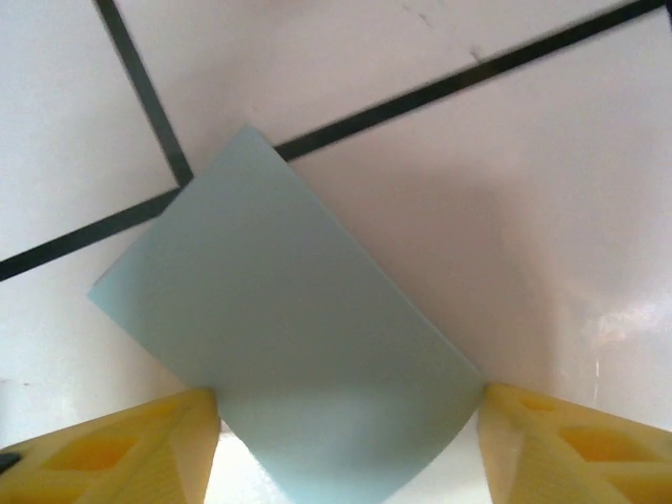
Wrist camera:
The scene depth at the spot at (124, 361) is 9 cm.
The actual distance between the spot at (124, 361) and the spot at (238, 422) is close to 3 cm.
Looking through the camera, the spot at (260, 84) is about 8 cm away.
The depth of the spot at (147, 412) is 8 cm.
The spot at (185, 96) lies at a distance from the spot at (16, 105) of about 3 cm.
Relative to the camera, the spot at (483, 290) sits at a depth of 9 cm.
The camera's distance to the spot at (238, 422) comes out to 9 cm.
